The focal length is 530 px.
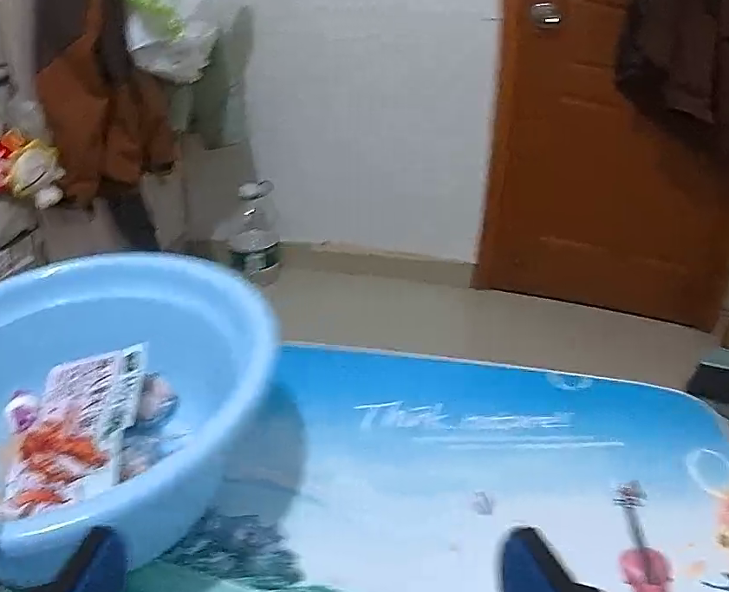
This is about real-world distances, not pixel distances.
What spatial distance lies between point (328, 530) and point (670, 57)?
1.389 m

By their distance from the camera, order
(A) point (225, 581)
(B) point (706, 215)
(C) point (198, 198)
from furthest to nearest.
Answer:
1. (C) point (198, 198)
2. (B) point (706, 215)
3. (A) point (225, 581)

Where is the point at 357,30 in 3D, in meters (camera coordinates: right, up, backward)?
(-0.003, 0.783, -1.423)

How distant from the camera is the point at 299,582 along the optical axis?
9.36 inches

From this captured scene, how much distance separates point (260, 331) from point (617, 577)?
0.242 m

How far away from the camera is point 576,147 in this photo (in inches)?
57.60

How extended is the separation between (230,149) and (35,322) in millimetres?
1431

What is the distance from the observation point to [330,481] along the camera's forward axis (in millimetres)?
304

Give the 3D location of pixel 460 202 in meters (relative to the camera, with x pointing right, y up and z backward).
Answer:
(0.302, 0.297, -1.635)

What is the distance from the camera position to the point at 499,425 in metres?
0.358

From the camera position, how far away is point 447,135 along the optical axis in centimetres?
154.1

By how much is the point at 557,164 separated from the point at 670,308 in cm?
64.2

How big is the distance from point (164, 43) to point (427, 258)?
1047mm

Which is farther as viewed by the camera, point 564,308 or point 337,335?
point 564,308

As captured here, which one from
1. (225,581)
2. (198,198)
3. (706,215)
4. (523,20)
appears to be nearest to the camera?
(225,581)

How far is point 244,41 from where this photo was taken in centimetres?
147.7

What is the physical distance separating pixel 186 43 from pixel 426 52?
698 mm

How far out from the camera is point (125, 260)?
35.1 cm

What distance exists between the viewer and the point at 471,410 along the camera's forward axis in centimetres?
37.1

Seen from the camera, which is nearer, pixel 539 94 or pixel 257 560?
pixel 257 560

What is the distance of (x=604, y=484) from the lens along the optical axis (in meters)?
0.310

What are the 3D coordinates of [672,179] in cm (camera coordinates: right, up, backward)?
(95.5, 39.5, -143.3)

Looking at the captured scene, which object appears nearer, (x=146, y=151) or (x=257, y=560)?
(x=257, y=560)
